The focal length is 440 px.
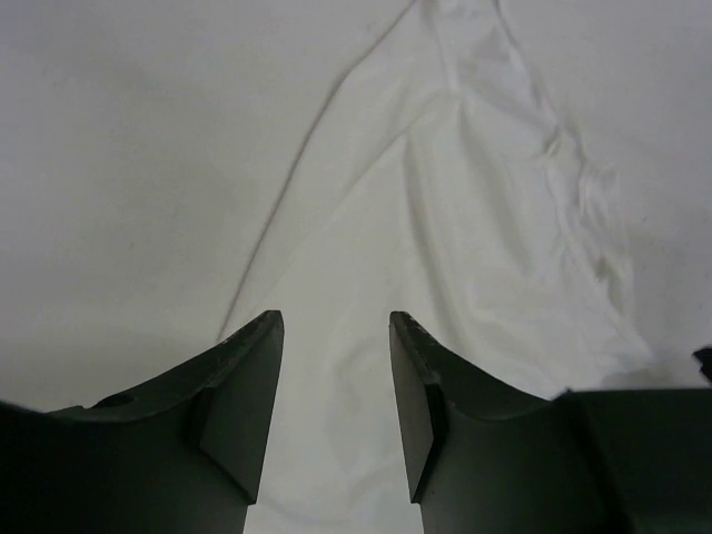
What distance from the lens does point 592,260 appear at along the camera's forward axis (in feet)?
1.105

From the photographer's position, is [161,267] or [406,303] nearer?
[161,267]

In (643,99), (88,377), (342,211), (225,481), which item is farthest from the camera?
(643,99)

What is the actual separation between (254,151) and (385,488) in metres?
0.221

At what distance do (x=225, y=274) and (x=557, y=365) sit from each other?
245 millimetres

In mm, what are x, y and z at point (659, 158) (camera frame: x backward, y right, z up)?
(-372, 270, 99)

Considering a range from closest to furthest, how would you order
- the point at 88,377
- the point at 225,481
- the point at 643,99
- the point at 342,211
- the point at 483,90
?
the point at 225,481, the point at 88,377, the point at 342,211, the point at 483,90, the point at 643,99

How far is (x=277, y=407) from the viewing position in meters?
0.250

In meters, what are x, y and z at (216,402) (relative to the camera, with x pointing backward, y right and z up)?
(-0.083, -0.025, -0.025)

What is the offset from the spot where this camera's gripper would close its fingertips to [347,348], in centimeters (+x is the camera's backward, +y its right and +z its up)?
(-11.7, 0.5, -3.0)

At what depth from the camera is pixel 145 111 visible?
24.1cm

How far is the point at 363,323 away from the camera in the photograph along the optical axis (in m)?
0.271

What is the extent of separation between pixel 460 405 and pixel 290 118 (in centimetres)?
23.7

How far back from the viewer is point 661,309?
35.7 centimetres

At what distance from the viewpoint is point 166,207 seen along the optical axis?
240 mm

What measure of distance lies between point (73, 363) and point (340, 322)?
145 millimetres

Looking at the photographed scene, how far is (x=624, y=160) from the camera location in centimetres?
35.8

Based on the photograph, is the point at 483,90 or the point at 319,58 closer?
the point at 319,58

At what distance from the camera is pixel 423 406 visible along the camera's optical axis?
0.089 meters

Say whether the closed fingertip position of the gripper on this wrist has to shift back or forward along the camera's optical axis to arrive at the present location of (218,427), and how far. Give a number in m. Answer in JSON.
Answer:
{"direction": "back", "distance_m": 0.065}

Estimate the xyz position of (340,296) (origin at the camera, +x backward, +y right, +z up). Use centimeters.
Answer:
(-26.8, -0.4, -1.4)

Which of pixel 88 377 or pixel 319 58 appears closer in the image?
pixel 88 377

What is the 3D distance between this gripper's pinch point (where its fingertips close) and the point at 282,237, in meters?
0.122

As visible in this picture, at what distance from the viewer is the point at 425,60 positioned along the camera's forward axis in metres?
0.303

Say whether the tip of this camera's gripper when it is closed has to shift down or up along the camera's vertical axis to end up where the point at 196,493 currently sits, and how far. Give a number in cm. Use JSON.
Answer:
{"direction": "down", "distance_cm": 2.1}

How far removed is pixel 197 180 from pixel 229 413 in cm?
18.6

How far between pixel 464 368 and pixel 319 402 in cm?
18.0
